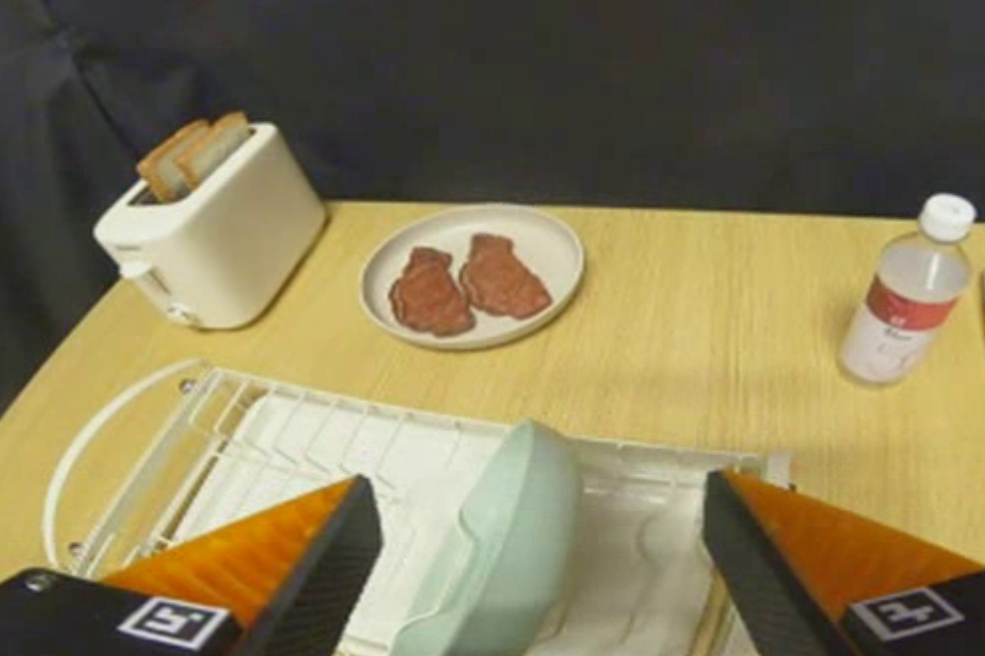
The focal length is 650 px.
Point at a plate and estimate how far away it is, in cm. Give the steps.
Location: (543, 236)
Edges: (359, 296), (586, 258)
Span in pixels = √((586 − 359)² + (296 − 258)²) = 230 px
Real span ≈ 21.1 cm
Distance from the camera = focal length × real span ÷ span in pixels = 650 × 21.1 ÷ 230 = 59.6 cm
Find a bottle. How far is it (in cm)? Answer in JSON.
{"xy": [924, 272], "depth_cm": 34.5}
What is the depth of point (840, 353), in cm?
45.6
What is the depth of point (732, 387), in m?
0.464
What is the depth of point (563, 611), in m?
0.339
